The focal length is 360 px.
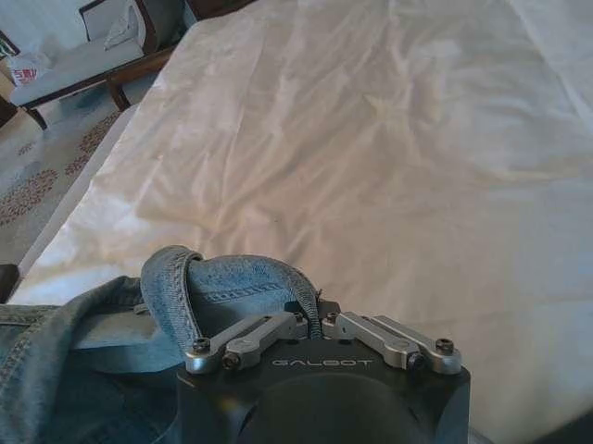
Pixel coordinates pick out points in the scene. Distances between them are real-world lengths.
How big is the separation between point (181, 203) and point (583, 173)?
0.662m

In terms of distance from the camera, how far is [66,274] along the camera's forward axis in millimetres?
702

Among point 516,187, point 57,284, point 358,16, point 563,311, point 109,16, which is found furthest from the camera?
point 109,16

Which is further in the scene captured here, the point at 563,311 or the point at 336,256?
the point at 336,256

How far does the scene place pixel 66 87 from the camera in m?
3.186

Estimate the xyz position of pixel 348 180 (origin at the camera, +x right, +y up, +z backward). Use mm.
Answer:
(95, 73, -609)

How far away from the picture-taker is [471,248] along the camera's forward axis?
442 millimetres

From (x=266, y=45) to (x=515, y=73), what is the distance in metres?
0.718

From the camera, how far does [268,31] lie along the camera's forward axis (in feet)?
3.780

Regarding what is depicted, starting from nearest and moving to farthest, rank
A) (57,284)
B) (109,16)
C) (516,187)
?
(516,187) < (57,284) < (109,16)

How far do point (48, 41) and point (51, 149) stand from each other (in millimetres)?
1327

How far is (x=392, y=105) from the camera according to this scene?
68.5 centimetres

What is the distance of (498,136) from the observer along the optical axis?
54.0 centimetres

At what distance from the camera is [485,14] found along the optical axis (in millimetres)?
738

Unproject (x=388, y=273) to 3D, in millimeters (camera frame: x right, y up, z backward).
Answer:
(125, -64, -469)

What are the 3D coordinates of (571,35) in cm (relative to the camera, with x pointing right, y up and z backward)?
(44.1, 29.9, -56.8)

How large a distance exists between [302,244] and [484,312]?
0.861 feet

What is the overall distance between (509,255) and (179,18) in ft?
11.244

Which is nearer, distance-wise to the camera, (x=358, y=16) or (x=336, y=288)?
(x=336, y=288)

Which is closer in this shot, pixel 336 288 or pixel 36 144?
pixel 336 288

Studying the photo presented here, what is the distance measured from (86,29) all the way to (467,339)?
421.1 centimetres

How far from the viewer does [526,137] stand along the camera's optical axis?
0.519 meters

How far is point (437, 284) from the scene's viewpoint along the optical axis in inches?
17.02
